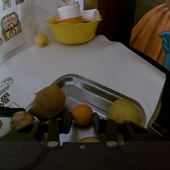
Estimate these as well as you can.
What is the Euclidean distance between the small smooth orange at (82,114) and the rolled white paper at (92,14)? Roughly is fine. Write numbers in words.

Thirty-five centimetres.

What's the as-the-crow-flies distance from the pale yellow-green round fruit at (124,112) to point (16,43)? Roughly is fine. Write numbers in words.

Forty-three centimetres.

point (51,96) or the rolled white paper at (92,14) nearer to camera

Point (51,96).

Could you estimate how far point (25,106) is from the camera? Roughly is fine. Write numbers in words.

Nineteen centimetres.

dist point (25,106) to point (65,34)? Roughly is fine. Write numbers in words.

Twenty-five centimetres.

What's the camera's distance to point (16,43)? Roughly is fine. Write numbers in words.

Thirty-one centimetres.

